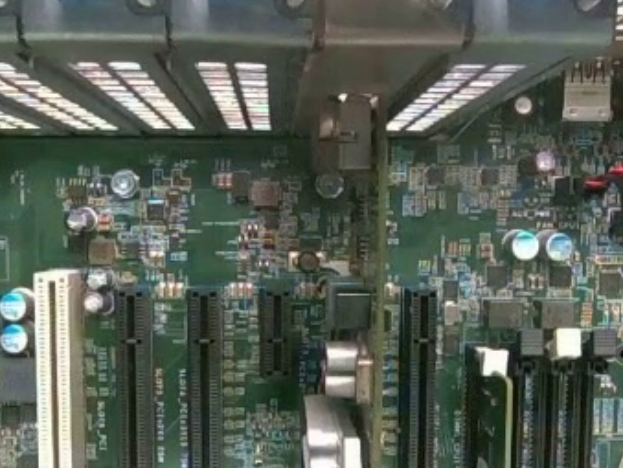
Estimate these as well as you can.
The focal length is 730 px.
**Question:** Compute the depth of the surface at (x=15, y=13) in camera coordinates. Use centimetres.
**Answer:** 10.0 cm

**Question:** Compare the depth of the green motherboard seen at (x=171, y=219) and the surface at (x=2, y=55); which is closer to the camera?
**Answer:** the surface at (x=2, y=55)

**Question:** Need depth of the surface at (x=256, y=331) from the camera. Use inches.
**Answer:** 8.3 in

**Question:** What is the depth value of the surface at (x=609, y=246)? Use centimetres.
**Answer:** 21.4 cm

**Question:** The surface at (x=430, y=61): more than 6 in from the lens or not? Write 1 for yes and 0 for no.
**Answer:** 0

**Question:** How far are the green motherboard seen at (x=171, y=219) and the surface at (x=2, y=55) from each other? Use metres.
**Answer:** 0.101 m

